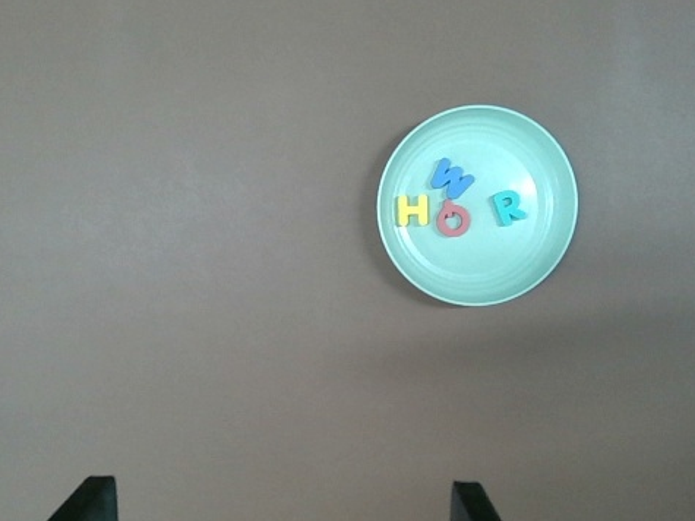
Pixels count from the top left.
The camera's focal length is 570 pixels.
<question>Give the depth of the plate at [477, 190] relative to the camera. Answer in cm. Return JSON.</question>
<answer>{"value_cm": 58.6}</answer>
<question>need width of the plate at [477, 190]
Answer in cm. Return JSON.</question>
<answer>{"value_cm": 19.9}</answer>
